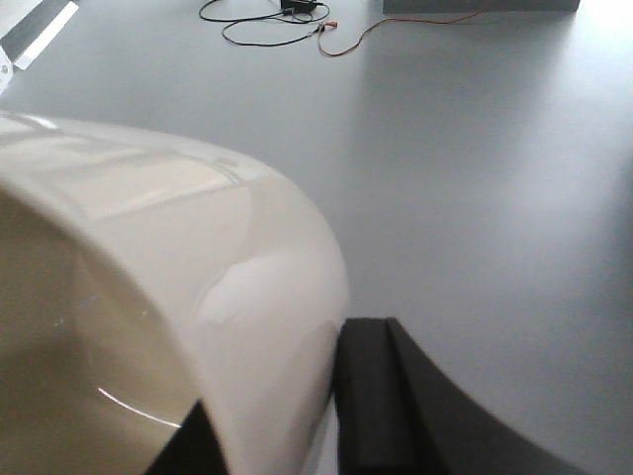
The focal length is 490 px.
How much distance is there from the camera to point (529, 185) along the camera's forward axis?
152.3 centimetres

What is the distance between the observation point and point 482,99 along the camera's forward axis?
1854mm

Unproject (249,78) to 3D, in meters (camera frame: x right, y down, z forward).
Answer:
(-0.281, -0.595, 2.089)

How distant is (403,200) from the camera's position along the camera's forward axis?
1.522 meters

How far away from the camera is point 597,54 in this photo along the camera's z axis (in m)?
1.998

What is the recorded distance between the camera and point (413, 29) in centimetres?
227.3

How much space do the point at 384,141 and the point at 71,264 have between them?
1.622m

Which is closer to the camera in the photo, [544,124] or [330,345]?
[330,345]

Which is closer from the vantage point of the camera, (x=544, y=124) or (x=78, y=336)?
(x=78, y=336)

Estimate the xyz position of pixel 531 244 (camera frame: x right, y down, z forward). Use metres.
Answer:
(0.601, 0.075, 1.368)

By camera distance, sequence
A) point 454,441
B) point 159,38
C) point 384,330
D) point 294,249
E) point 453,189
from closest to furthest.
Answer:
point 454,441, point 384,330, point 294,249, point 453,189, point 159,38

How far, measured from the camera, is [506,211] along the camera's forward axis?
4.791 ft

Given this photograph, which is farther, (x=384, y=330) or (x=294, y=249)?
(x=294, y=249)

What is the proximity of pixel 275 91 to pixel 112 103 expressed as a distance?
67.6cm

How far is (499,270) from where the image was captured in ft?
4.321

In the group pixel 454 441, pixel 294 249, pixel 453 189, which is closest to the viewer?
pixel 454 441

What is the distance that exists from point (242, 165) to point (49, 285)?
8.1cm

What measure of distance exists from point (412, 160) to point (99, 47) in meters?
1.690

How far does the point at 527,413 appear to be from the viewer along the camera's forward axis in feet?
3.474

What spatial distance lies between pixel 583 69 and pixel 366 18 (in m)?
1.000

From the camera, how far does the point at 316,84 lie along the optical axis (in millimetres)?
2018

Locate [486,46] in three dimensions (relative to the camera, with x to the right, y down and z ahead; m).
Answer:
(0.732, -0.741, 2.118)

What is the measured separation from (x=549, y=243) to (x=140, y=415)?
138.4 cm
